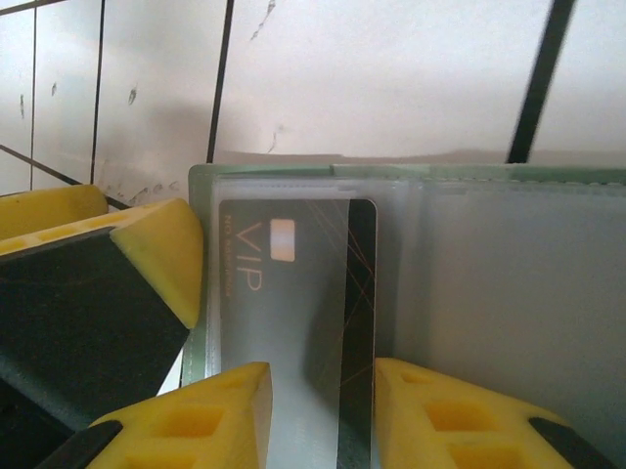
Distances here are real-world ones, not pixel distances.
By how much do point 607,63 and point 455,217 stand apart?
0.122ft

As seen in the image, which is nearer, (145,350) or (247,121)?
(145,350)

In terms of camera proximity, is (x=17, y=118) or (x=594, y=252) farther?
(x=17, y=118)

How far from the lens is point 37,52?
0.804 feet

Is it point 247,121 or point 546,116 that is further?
point 247,121

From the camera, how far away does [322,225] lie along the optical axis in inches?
4.05

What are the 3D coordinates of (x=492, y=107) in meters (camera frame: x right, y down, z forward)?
(0.037, -0.027, 0.079)

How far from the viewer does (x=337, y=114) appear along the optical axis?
10.3 centimetres

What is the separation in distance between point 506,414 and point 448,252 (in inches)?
1.35

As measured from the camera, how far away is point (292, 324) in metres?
0.111

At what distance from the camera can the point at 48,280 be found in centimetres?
8.0

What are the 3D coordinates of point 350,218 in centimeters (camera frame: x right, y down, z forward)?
(1.0, -0.5, 9.8)

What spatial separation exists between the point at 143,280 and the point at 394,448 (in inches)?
2.70

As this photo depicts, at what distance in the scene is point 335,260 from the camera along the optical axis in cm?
10.1

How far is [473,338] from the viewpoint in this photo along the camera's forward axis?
0.084m

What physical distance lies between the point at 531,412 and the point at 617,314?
24mm

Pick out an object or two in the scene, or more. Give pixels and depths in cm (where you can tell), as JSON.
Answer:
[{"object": "clear green-edged card holder", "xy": [489, 293]}, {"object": "black credit card", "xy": [293, 293], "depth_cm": 11.0}]

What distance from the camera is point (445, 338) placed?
0.286 feet
